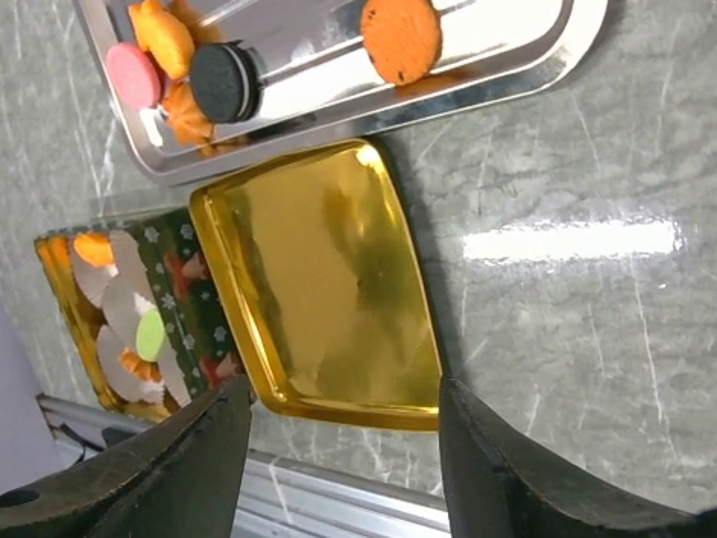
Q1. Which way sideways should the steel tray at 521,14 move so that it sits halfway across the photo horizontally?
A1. left

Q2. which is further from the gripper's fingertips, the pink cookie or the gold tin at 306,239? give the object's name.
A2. pink cookie

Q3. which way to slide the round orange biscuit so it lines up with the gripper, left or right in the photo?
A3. left

